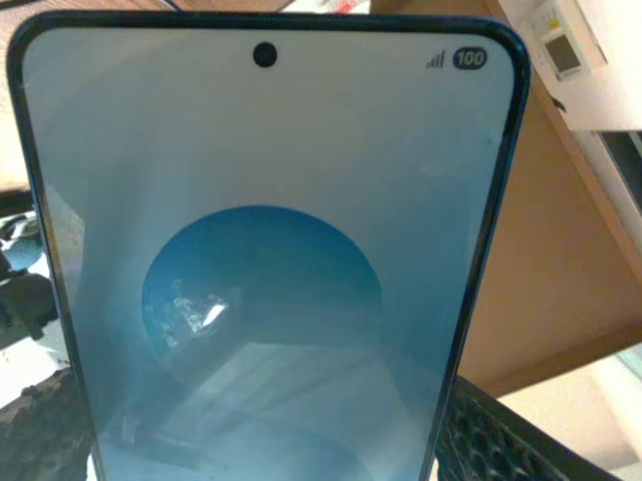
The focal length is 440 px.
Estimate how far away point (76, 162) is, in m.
0.069
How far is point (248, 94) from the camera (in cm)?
6.4
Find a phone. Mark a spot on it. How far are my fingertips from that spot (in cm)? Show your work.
Where the fingertips would meet: pixel (266, 394), depth ≈ 9.5 cm
Phone: pixel (268, 152), depth ≈ 6.7 cm
Ahead = object depth − fingertip depth = 6.7 − 9.5 = -2.8 cm
Right of the fingertips ≈ 0.0 cm
Down from the fingertips ≈ -4.7 cm
Distance = √(ahead² + right² + down²) = √((-2.8)² + 0.0² + (-4.7)²) = 5.5 cm
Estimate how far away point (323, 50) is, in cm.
6.2
